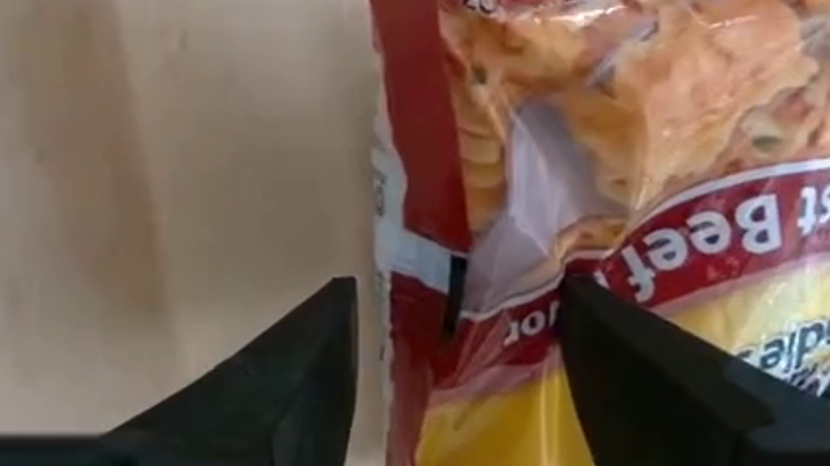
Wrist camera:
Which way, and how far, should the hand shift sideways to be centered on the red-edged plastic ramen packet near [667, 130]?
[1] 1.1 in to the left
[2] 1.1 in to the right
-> 2
